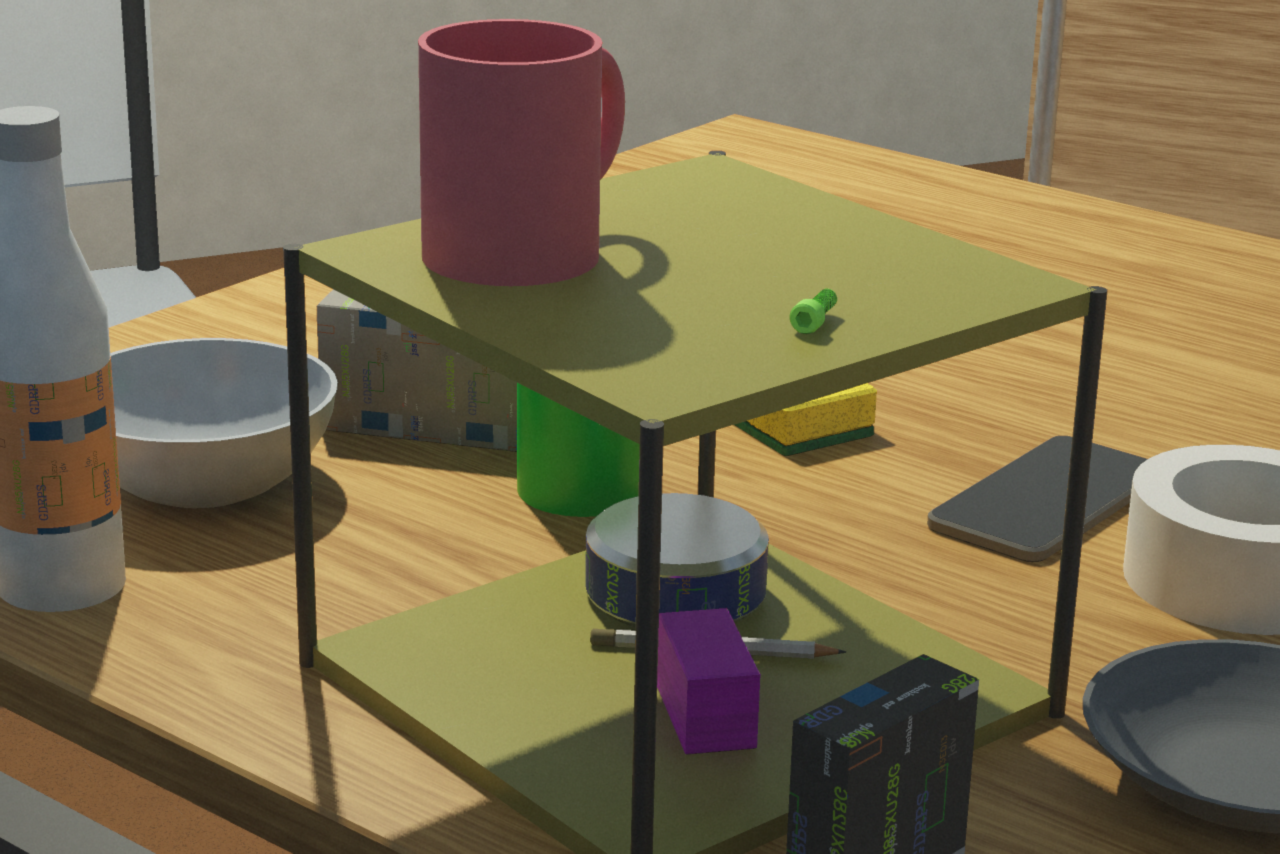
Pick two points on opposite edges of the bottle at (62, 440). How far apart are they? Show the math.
True size ≈ 20.7 cm
Edges: (62, 169), (62, 610)
Apparent size = 610 - 169 = 441 px
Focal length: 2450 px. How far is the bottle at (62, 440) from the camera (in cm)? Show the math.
Distance from the camera = focal length × true size / apparent size = 2450 × 20.7 / 441 = 115.0 cm
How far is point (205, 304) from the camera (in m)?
1.53
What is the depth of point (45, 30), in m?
2.87
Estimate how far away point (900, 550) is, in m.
1.23
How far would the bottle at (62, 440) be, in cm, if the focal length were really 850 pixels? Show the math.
Distance from the camera = focal length × true size / apparent size = 850 × 20.7 / 441 = 39.9 cm
